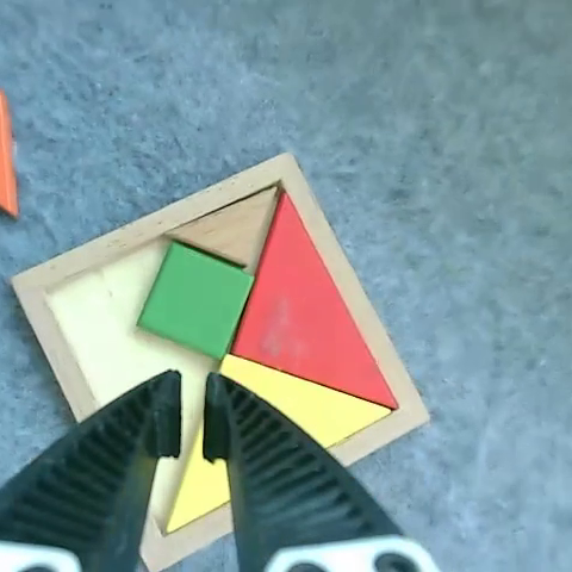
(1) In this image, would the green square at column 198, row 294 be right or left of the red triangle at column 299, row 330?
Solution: left
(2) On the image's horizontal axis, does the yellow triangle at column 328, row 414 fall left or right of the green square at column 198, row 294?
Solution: right
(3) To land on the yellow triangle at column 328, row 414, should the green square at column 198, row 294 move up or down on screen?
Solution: down
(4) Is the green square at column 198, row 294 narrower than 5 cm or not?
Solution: Yep
